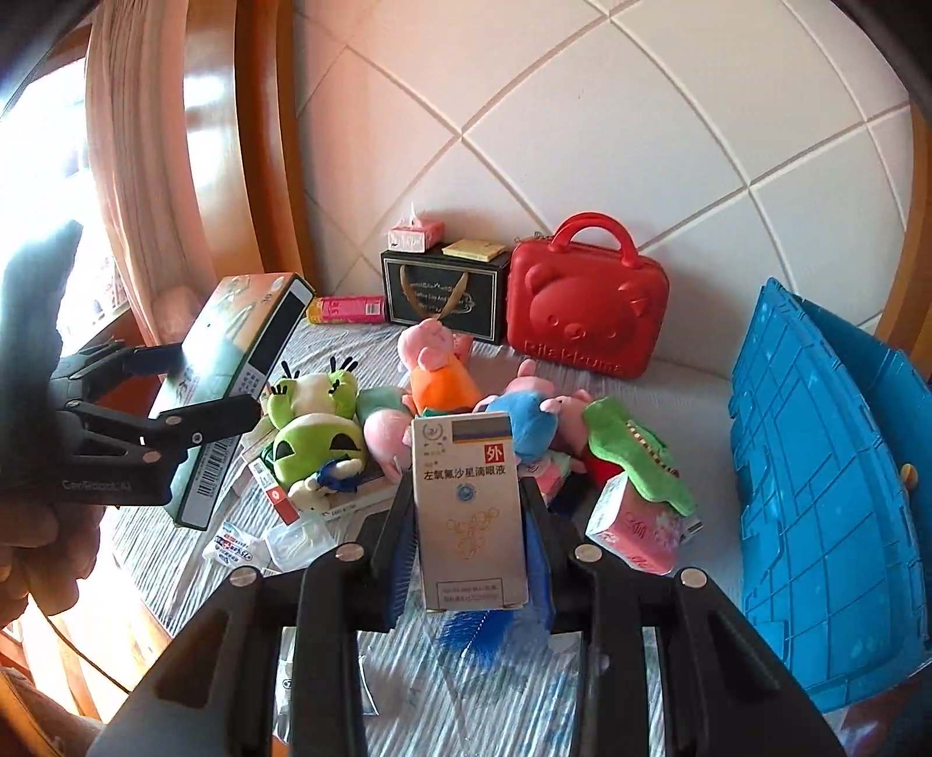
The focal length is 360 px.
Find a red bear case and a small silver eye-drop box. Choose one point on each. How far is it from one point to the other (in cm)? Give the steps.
Red bear case: pixel (586, 297), depth ≈ 57.9 cm
Small silver eye-drop box: pixel (469, 507), depth ≈ 10.1 cm
Offset in the image plane ≈ 28.7 cm
Depth offset = 57.9 − 10.1 = 47.8 cm
Total distance = √(offset in the image plane² + depth offset²) = √(28.7² + 47.8²) = 55.8 cm
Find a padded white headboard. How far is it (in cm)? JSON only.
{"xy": [641, 117], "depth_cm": 46.0}
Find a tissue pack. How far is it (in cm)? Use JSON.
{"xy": [635, 524], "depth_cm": 35.8}
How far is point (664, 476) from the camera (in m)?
0.39
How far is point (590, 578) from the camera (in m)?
0.07
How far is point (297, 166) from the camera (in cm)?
71.7
